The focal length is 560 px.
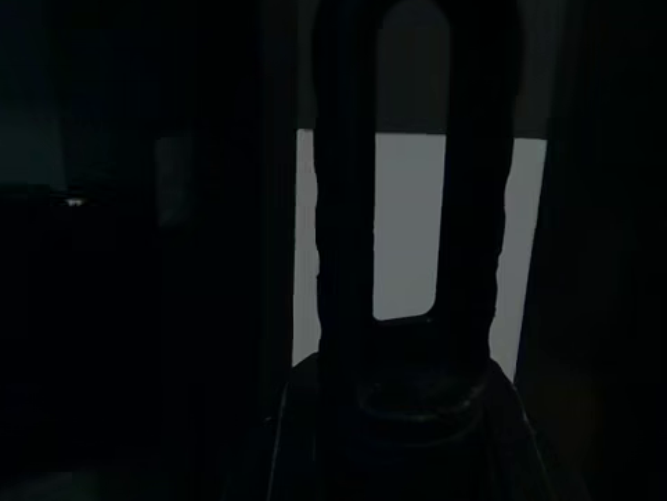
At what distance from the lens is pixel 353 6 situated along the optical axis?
0.192 ft

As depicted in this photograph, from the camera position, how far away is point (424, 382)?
0.069 meters

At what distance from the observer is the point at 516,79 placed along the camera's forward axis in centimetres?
6.4

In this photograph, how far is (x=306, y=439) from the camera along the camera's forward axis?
0.069m

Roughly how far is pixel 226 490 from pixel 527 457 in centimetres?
4.0

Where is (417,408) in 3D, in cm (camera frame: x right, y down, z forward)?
(1.0, 1.9, 6.7)

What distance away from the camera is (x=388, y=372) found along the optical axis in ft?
0.222

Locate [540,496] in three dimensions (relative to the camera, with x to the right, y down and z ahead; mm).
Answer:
(27, 33, 73)

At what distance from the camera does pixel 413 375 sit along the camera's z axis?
0.069 m

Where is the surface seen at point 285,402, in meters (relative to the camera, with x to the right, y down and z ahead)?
(-0.007, 0.021, 0.076)

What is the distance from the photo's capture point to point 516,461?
2.91 inches

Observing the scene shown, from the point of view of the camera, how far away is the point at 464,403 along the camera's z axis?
70mm

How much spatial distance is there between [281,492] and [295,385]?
1.4cm

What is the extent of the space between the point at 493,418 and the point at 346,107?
0.148ft

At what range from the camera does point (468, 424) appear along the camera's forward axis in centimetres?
6.9
